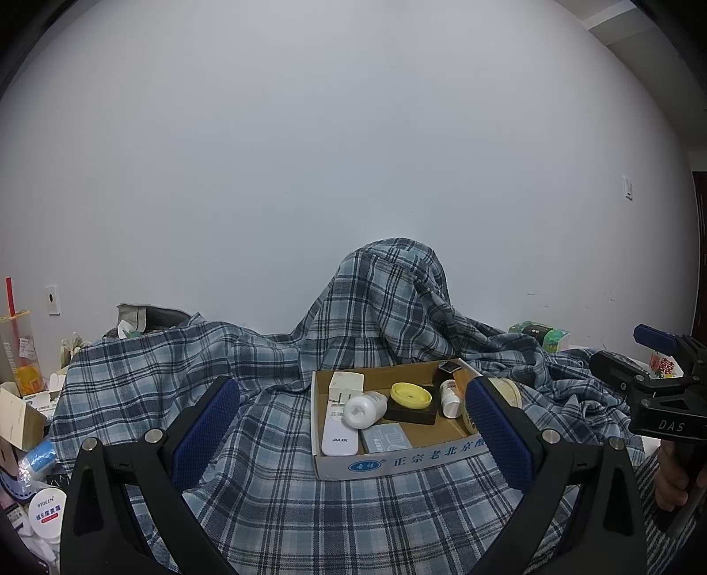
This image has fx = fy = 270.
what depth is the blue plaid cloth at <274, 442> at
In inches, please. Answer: 11 inches
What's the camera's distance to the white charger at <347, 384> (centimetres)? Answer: 36 centimetres
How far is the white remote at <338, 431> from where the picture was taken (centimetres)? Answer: 29 centimetres
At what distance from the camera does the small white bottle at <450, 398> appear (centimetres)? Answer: 32 centimetres
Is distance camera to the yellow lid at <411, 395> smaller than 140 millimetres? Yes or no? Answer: no
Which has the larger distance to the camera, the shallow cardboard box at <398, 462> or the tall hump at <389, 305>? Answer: the tall hump
